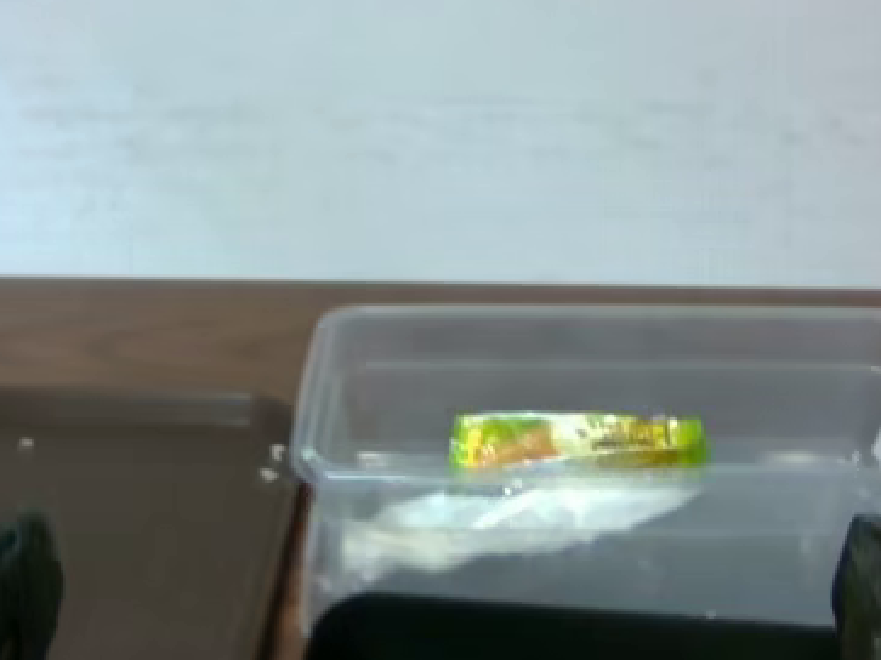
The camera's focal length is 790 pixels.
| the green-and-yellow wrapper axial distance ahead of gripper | 10.9 inches |
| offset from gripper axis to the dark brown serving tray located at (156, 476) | 6.3 inches to the left; 8.2 inches down |
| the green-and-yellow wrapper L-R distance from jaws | 1.6 inches to the right |
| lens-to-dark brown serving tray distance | 17.5 inches |
